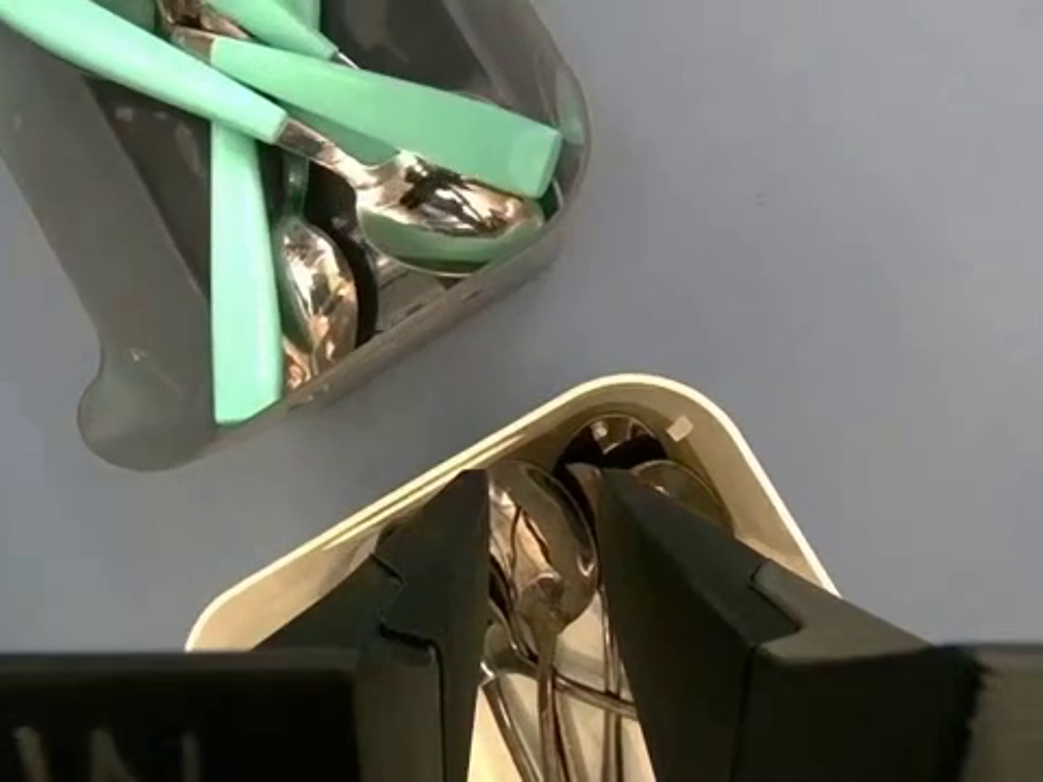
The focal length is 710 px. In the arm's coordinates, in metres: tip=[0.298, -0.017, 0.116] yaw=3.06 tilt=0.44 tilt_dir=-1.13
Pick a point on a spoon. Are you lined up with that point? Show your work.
Spoon: at (546, 552)
Where the gripper would land: (613, 456)
Offset right in the image ≈ -0.015 m
Offset up in the image ≈ -0.023 m
Image right, in the arm's axes = (cos(yaw), sin(yaw)) = (cos(3.06), sin(3.06)) = (-0.997, 0.082)
Image up, in the arm's axes = (-sin(yaw), cos(yaw)) = (-0.082, -0.997)
Move = offset right * image right + offset up * image up = -0.015 * (-0.997, 0.082) + (-0.023) * (-0.082, -0.997) = (0.017, 0.022) m
Target = tip + move = (0.298, -0.017) + (0.017, 0.022) = (0.315, 0.005) m
Length of the move = sqrt(0.017^2 + 0.022^2) = 0.028 m
Lined up (within 0.02 m)? 0.028 >= 0.02, so no
